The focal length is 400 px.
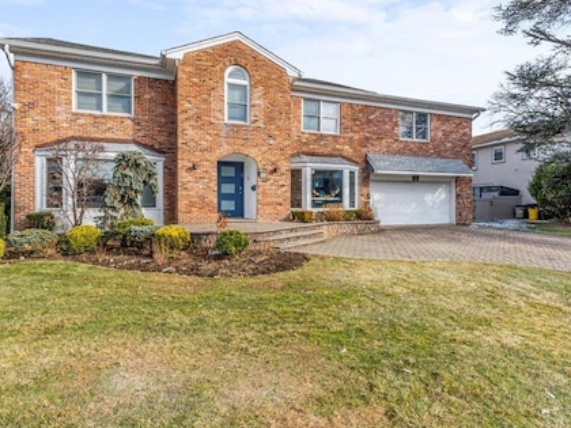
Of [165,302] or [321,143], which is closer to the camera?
[165,302]

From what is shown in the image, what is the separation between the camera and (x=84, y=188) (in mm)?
10335

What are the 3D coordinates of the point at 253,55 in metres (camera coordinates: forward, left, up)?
(13.55, 1.12, 5.60)

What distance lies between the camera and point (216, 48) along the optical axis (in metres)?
13.0

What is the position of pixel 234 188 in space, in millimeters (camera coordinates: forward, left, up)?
(14791, 1895, 1005)

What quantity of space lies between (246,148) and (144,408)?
11205 mm

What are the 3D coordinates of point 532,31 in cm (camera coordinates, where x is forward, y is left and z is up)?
(1768, -1149, 850)

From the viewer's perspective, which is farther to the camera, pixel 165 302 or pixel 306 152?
pixel 306 152

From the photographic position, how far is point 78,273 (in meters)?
7.30

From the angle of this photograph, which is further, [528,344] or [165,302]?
[165,302]

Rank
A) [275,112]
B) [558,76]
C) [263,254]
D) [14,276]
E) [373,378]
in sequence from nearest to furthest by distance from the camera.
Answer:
[373,378] < [14,276] < [263,254] < [275,112] < [558,76]

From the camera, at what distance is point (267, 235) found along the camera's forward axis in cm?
1064

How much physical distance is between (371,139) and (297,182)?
4.35 m

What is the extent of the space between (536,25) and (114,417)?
21.8 m

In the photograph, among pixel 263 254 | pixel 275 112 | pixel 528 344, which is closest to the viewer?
pixel 528 344

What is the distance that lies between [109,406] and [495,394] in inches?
123

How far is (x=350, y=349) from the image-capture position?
4188 mm

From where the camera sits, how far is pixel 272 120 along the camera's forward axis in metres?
14.0

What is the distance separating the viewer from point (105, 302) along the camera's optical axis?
5.72 m

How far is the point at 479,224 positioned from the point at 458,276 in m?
13.6

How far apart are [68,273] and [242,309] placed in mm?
3798

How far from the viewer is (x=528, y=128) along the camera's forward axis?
1853cm

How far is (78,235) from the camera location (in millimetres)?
9204
